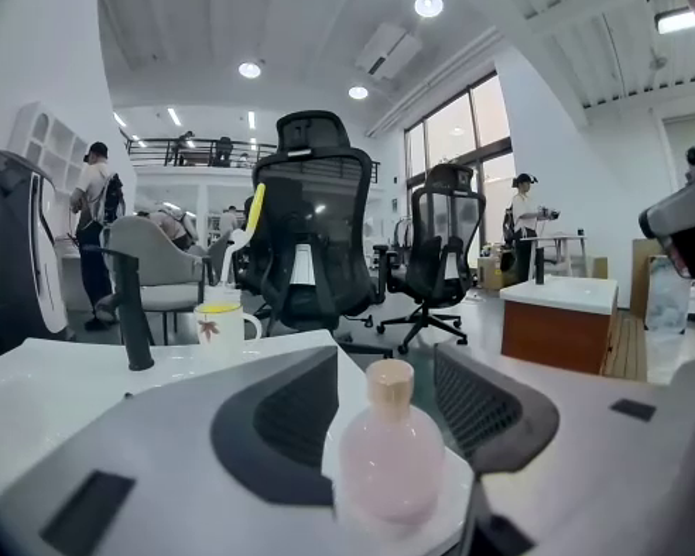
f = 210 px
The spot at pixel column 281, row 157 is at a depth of 74 centimeters.
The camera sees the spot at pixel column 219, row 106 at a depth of 415 centimeters.
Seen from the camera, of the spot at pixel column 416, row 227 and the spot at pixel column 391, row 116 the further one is the spot at pixel column 391, row 116.
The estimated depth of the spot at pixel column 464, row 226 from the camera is 111 centimeters.
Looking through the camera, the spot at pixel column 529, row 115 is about 199 centimeters away.
